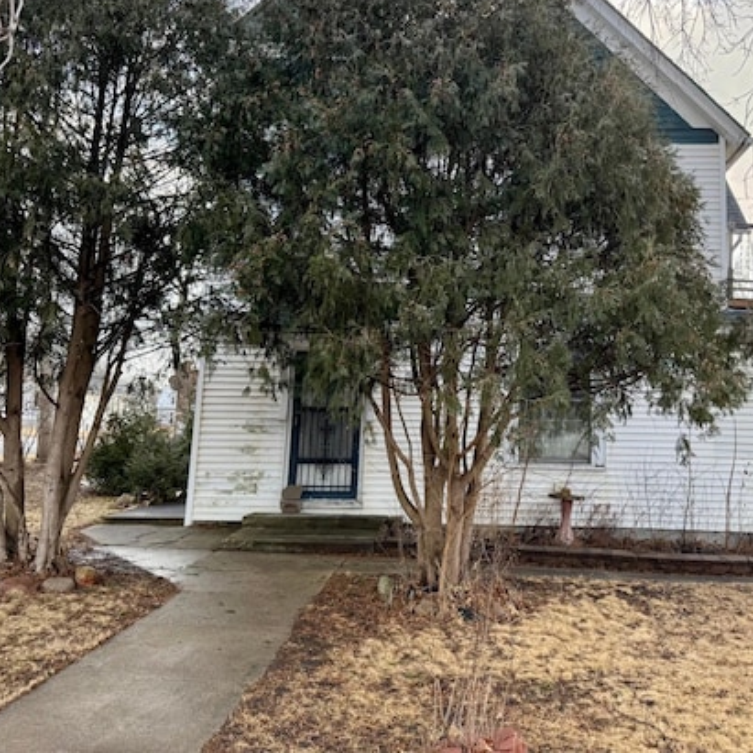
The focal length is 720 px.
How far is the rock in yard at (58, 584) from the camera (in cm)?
611.7
